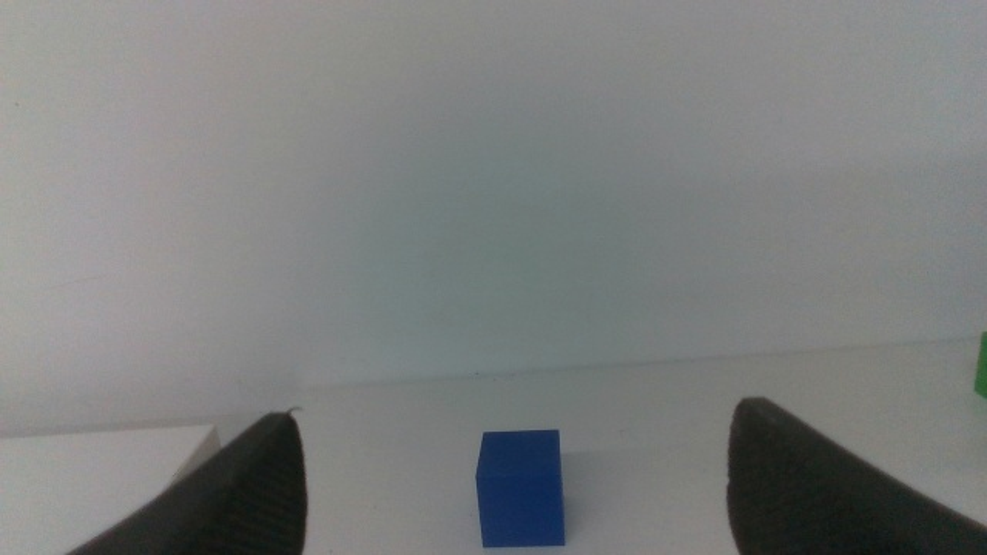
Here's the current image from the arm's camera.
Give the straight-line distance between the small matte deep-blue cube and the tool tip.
About 308 mm
